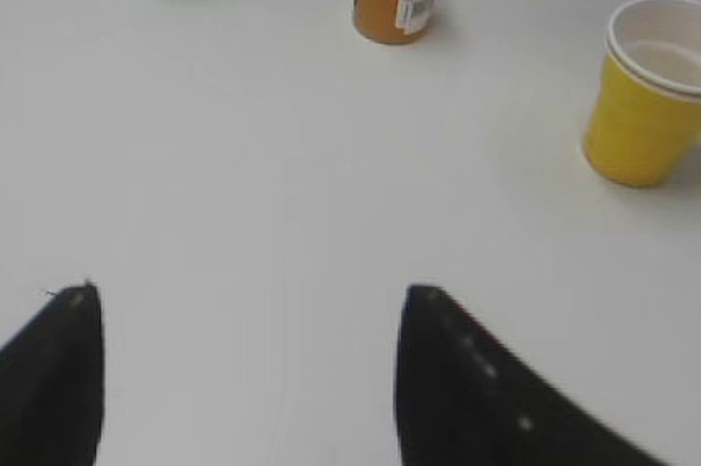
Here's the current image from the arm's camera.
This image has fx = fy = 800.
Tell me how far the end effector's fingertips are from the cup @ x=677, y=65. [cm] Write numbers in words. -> thirty-seven centimetres
